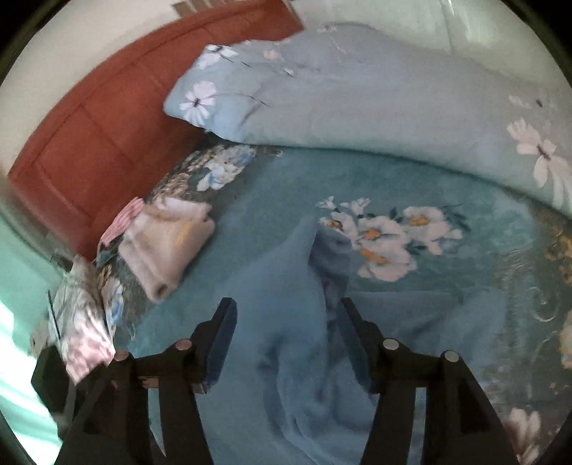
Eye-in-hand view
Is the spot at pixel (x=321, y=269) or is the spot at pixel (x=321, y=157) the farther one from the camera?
The spot at pixel (x=321, y=157)
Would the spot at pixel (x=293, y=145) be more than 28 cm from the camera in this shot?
Yes
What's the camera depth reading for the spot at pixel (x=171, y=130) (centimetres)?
72 cm
